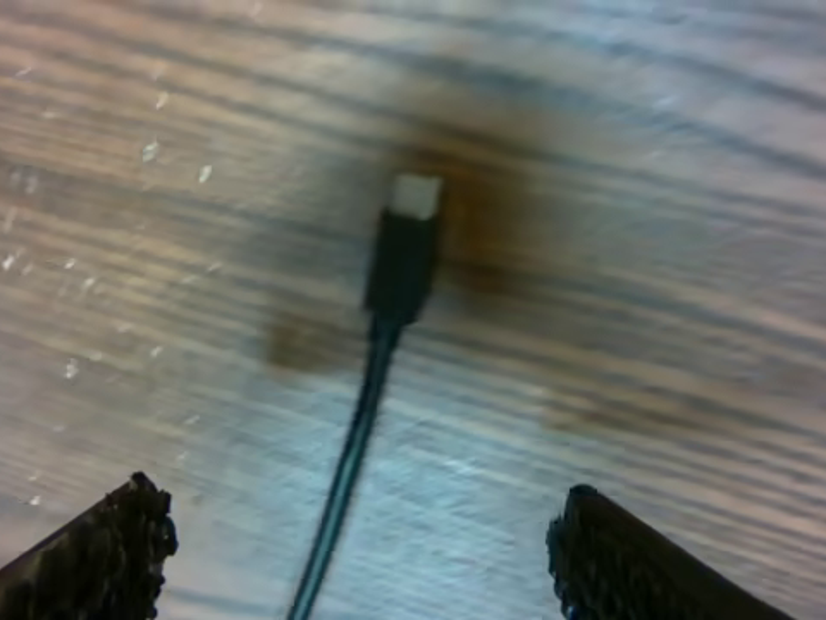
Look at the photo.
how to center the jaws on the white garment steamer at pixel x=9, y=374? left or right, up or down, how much I can't spot any white garment steamer.
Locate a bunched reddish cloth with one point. I'd need a view that shows the bunched reddish cloth, and this one doesn't.
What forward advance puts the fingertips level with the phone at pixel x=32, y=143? I can't spot any phone.
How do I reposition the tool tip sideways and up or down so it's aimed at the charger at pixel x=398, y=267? Just 0.005 metres right and 0.033 metres up.
